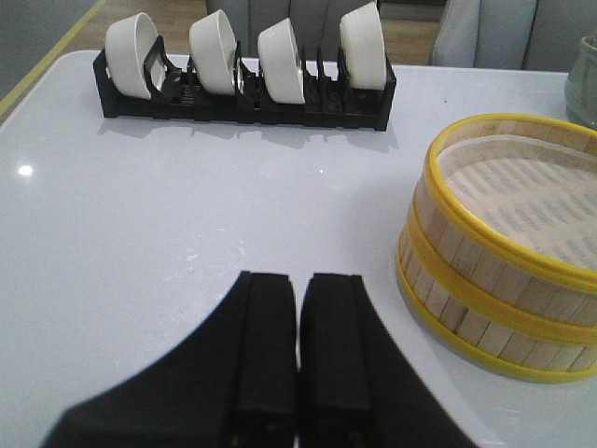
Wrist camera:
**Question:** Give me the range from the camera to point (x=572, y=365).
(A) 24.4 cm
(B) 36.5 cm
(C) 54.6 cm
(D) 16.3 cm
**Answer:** B

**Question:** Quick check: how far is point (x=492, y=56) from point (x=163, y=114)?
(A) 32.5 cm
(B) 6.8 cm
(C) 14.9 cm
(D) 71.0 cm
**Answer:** D

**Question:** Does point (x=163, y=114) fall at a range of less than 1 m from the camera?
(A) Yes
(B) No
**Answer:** A

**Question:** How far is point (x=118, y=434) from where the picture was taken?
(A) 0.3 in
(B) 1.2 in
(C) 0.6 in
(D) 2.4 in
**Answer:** D

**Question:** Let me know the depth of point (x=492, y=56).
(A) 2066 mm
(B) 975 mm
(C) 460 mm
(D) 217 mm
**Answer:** B

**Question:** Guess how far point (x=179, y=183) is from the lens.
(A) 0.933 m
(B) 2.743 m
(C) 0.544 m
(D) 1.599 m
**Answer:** C

